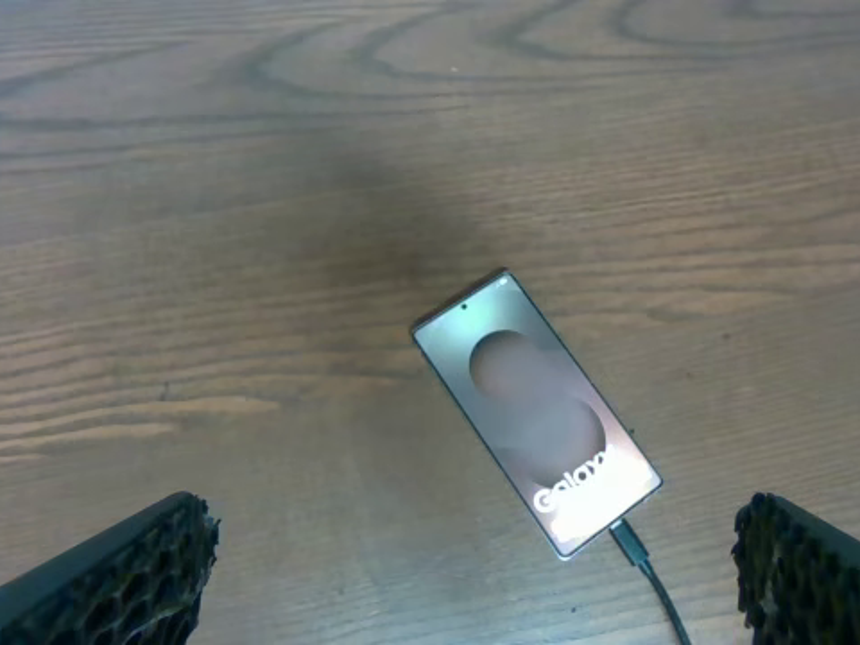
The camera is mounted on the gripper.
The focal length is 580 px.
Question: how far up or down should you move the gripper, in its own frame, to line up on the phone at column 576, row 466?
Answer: 155 mm down.

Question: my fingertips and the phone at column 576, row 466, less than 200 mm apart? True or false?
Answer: False.

